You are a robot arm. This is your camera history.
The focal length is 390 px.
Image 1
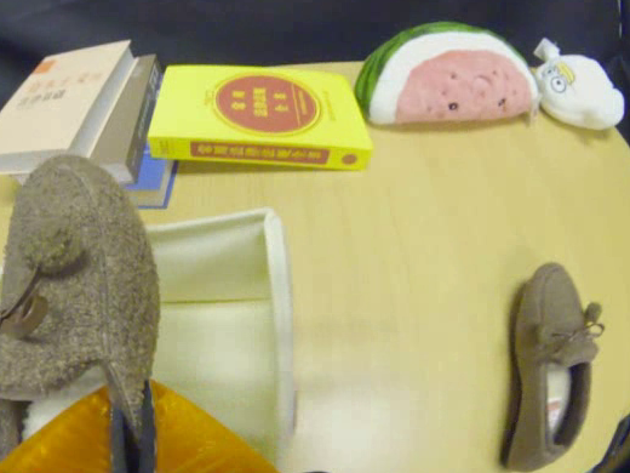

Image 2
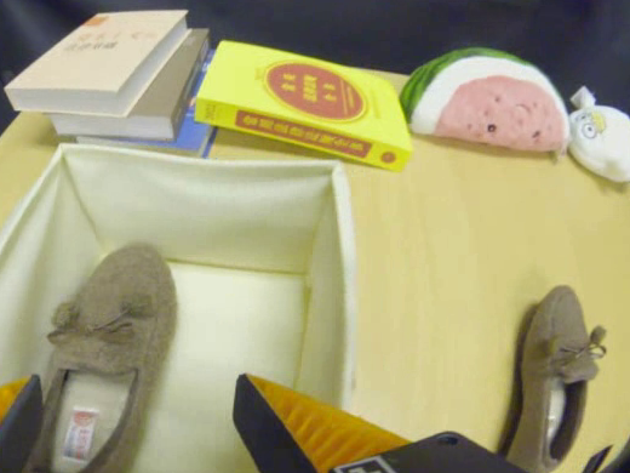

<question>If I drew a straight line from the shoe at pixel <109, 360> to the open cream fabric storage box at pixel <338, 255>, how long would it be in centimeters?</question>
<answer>Somewhere around 16.2 centimeters.</answer>
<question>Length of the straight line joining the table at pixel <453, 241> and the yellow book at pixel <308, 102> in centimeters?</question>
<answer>Roughly 24.6 centimeters.</answer>
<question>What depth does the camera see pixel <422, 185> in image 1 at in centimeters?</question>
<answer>Somewhere near 46.7 centimeters.</answer>
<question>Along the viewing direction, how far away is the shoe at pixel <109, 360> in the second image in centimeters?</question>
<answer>I'd say 21.6 centimeters.</answer>
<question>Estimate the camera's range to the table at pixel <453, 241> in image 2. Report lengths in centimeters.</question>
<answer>It's about 42.1 centimeters away.</answer>
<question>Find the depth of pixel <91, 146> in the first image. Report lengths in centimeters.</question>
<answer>The camera is 36.7 centimeters from pixel <91, 146> in the first image.</answer>
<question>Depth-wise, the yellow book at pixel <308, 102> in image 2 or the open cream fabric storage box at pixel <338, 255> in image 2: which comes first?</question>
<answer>The open cream fabric storage box, I think.</answer>
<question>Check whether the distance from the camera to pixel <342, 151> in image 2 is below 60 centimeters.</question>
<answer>Yes.</answer>
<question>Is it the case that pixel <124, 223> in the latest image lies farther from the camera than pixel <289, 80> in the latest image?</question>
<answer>No.</answer>
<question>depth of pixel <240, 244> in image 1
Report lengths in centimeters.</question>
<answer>24.2 centimeters.</answer>
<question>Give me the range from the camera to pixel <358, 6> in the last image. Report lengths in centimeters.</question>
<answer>I'd estimate 62.6 centimeters.</answer>
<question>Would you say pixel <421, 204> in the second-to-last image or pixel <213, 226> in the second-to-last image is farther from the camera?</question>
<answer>That would be pixel <421, 204> in the second-to-last image.</answer>
